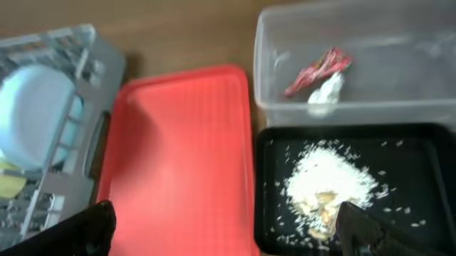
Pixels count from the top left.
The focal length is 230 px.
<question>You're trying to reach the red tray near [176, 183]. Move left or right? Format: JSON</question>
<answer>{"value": "left"}</answer>
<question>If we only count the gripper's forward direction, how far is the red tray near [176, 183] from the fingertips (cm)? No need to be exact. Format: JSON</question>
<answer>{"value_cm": 27}</answer>
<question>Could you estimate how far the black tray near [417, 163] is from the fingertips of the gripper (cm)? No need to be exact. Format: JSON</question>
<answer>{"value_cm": 37}</answer>
